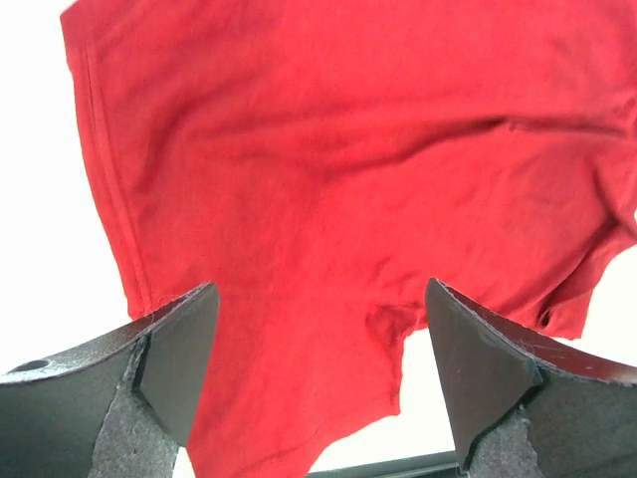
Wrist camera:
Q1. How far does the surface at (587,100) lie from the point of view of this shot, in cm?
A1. Around 41.5cm.

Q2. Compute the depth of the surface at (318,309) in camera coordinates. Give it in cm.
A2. The surface at (318,309) sits about 31.0cm away.

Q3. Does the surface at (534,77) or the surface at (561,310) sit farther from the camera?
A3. The surface at (561,310).

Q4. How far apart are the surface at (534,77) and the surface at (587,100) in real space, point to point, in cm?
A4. About 9.0cm, straight-line.

